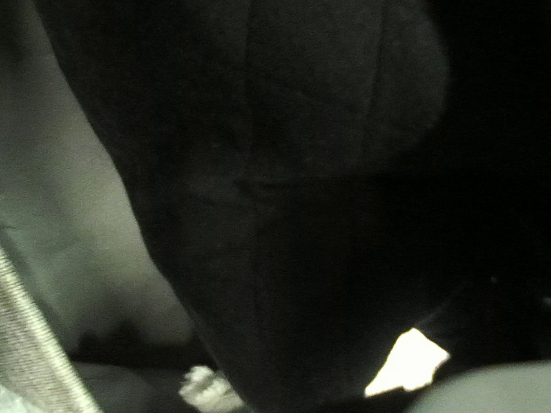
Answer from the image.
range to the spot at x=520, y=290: 118 millimeters.
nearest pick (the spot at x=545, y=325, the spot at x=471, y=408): The spot at x=471, y=408.
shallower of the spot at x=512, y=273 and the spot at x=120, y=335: The spot at x=512, y=273.
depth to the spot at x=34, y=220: 399 millimeters.
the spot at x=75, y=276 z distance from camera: 404 millimeters.
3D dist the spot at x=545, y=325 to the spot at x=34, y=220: 345 millimeters.
